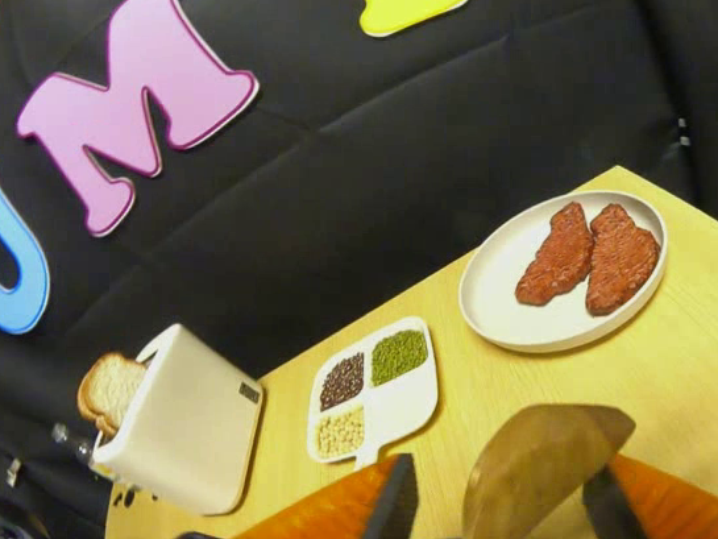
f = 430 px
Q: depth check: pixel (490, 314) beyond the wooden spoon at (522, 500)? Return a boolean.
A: True
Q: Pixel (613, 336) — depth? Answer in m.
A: 0.268 m from the camera.
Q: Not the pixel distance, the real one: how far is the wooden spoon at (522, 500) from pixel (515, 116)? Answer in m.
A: They're about 0.602 m apart.
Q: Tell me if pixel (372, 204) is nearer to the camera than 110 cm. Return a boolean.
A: True
